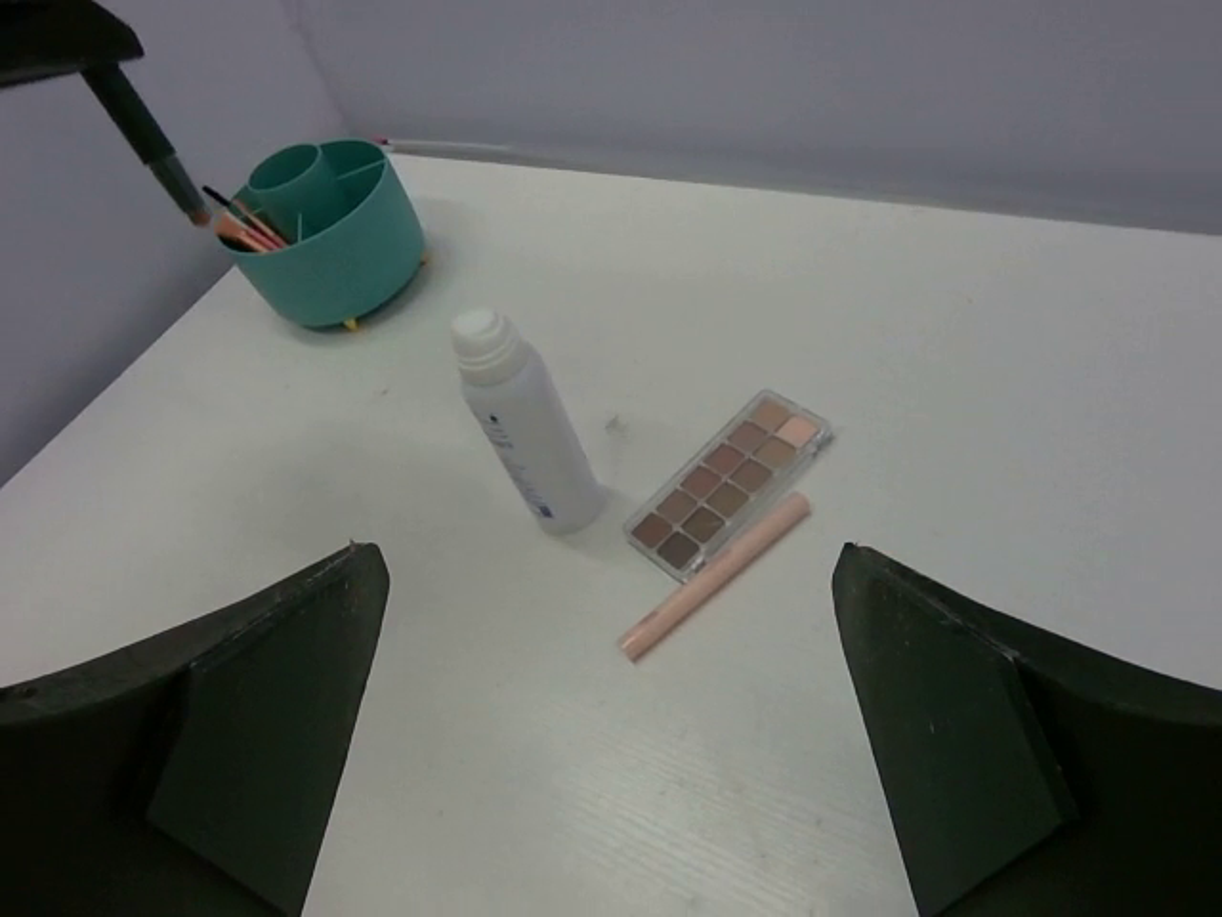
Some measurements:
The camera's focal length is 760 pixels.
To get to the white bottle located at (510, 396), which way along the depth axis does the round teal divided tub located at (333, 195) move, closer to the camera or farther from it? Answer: closer
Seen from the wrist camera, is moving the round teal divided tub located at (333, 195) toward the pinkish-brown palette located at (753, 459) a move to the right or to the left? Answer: right
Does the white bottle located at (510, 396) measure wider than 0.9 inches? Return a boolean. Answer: true
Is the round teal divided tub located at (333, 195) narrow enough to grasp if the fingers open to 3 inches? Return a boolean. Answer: false
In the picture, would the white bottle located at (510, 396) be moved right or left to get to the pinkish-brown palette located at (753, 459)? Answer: right
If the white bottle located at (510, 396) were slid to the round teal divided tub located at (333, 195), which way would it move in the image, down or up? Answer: up
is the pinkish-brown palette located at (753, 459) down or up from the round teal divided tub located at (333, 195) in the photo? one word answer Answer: down
